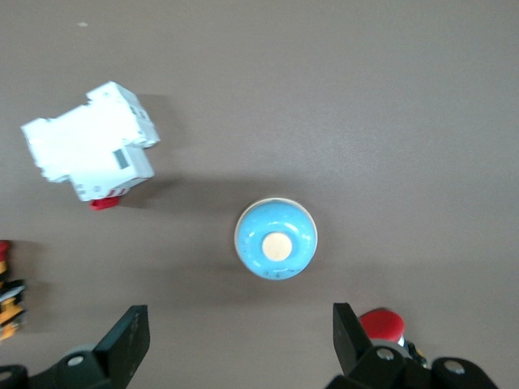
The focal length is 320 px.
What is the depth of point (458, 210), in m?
0.250
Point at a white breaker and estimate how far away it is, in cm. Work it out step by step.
Position in the image: (89, 152)
Edge pixels: (43, 175), (150, 120)
Size in the image = √((150 - 43)² + (175 - 120)²) = 120 px
Actual size ≈ 8.4 cm
Depth = focal length · actual size / size in the image = 320 · 8.4 / 120 = 22.4 cm
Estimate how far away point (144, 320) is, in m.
0.145
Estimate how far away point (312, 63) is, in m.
0.243
